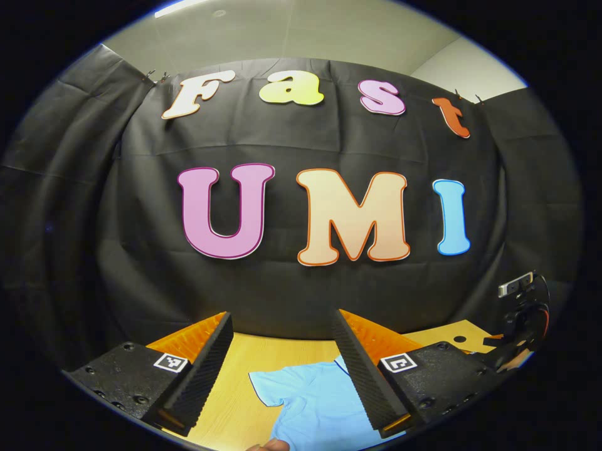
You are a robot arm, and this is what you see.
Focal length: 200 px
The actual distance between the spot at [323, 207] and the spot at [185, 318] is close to 25.4 in.
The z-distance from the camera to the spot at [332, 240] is 21.2 in.
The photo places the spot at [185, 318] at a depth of 22.1 in.
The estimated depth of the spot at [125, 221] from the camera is 21.3 in.
